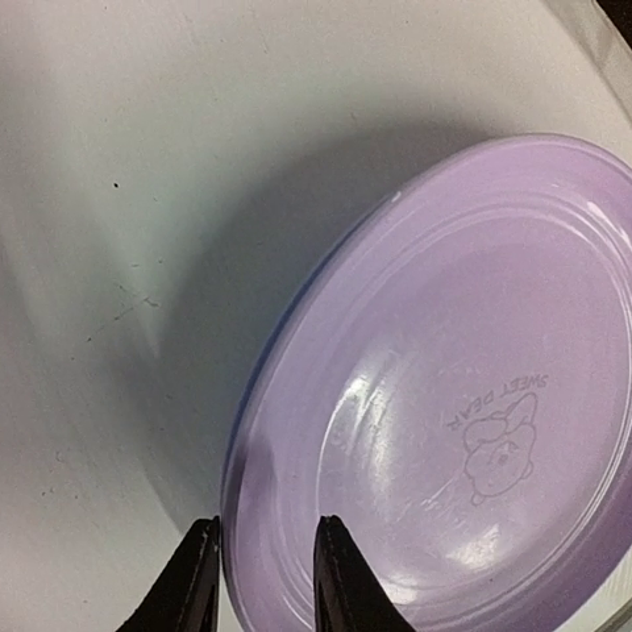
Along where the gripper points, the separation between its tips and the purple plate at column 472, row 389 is 1.7 inches.
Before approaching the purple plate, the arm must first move 2.5 inches to the right and 0.4 inches up.
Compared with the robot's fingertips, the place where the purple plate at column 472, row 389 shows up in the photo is higher.
